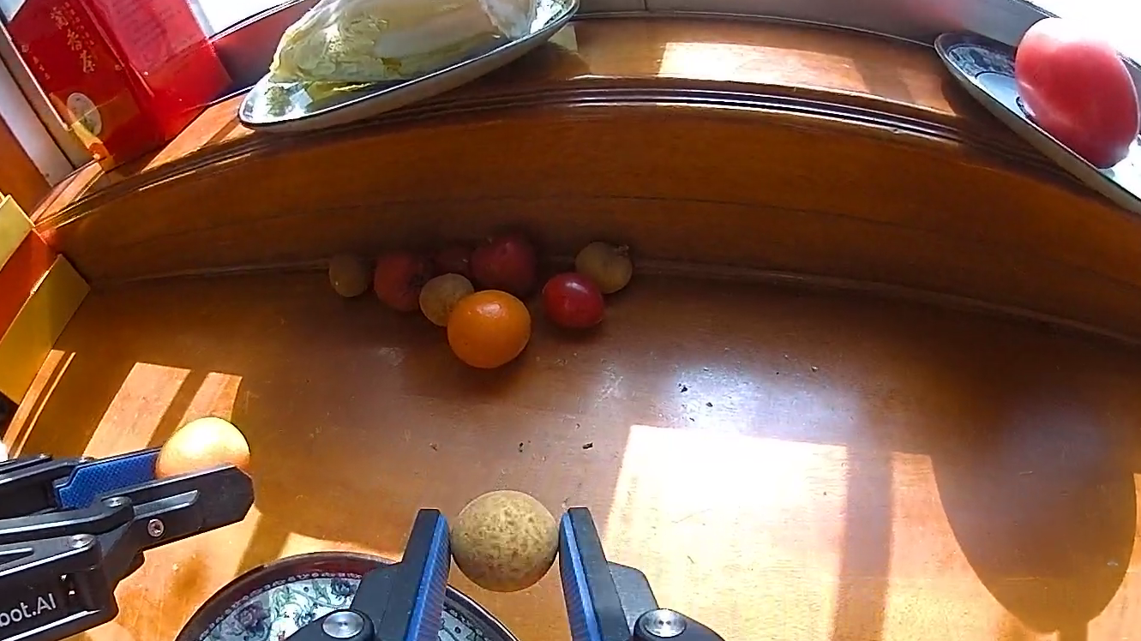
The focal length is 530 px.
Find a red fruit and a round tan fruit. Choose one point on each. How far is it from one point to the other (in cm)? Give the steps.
Red fruit: pixel (574, 302), depth ≈ 22.2 cm
Round tan fruit: pixel (503, 538), depth ≈ 11.2 cm
Difference across the image ≈ 7.5 cm
Depth difference = 22.2 − 11.2 = 11.0 cm
Total distance = √(difference across the image² + depth difference²) = √(7.5² + 11.0²) = 13.3 cm
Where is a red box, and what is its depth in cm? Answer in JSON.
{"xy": [146, 89], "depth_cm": 27.4}
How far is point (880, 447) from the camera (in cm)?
16.9
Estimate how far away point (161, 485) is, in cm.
12.7
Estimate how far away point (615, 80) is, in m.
0.181
